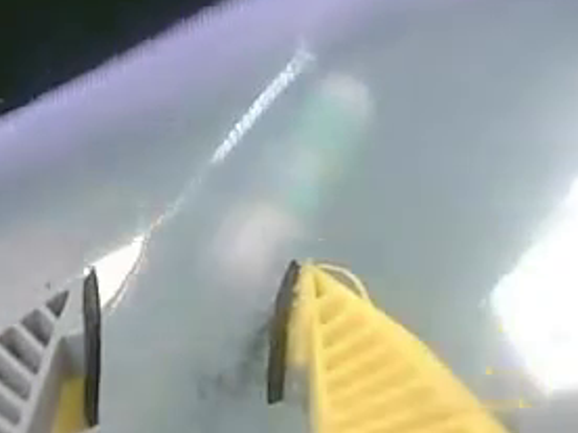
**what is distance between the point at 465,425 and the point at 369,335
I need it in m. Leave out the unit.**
0.017

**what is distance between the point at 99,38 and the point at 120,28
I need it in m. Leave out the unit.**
0.009

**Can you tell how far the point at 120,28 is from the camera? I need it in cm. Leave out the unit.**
33.0

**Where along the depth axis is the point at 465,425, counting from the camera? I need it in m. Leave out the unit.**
0.084

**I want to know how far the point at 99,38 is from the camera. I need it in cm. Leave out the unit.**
32.5

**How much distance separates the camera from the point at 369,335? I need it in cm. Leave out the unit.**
9.9

